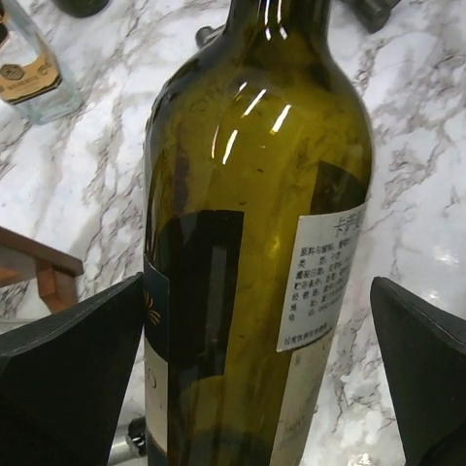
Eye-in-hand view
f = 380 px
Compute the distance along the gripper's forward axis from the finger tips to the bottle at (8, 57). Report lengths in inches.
Looks like 10.0 inches.
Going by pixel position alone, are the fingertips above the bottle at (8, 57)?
No.
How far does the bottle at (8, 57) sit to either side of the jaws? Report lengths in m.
Probably 0.229 metres to the left.
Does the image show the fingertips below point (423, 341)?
No.
